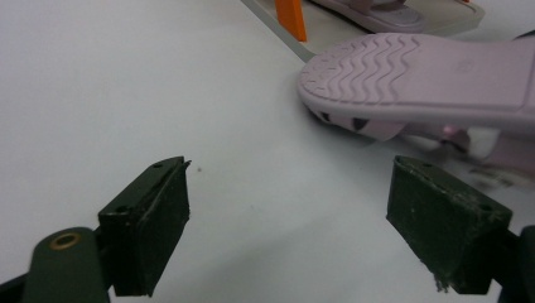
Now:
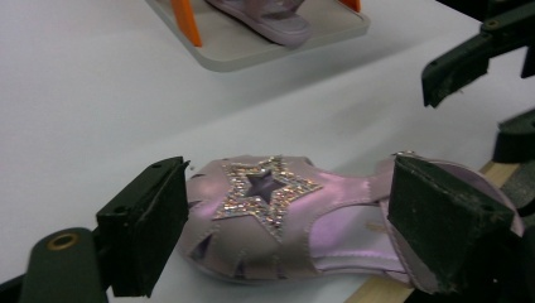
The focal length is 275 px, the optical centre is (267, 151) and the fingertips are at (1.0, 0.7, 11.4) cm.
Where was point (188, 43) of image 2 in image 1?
[289, 38]
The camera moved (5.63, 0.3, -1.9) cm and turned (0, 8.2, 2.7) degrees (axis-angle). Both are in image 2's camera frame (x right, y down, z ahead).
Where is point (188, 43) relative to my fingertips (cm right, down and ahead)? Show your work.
Same point in image 1: (289, 38)
Lens distortion: small
Without the rotation = (289, 38) rotated by (0, -8.2, -2.7) degrees = (244, 38)
Disparity in x = 244 - 188 = 56 px
Pixels from centre = 244 - 267 = -23 px
Depth = (focal length × move right - pixels from centre × move ahead) / disparity = (275 × 5.63 - (-23) × (-1.9)) / 56 = (1548.25 - 43.7) / 56 = 1504.55 / 56 = 26.9 cm
Right of the camera = (x - centre x) × depth / focal length = (188 - 267) × 26.9 / 275 = -7.7 cm
Down from the camera = (y - centre y) × depth / focal length = (43 - 151) × 26.9 / 275 = -10.6 cm
Offset = (right, down, depth) - fingertips = (-7.7, -10.6, 26.9) - (1.0, 0.7, 11.4) = (-8.7, -11.3, 15.5) cm
Would the fingertips close on that exact spot? no
